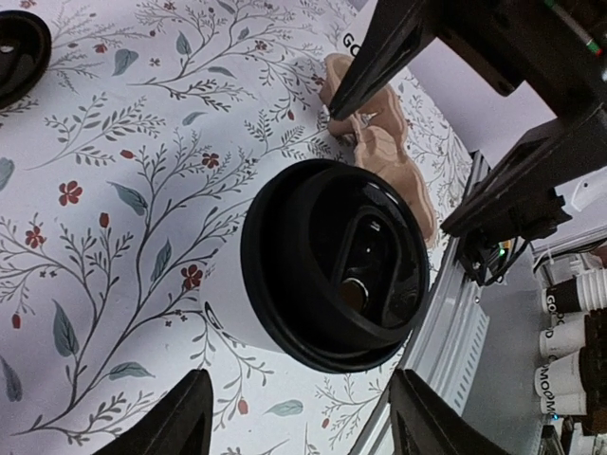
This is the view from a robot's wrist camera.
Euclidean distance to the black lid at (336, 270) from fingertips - 4 cm.
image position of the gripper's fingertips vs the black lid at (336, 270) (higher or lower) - Lower.
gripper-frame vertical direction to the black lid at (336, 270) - Up.
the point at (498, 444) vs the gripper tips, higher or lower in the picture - Lower.
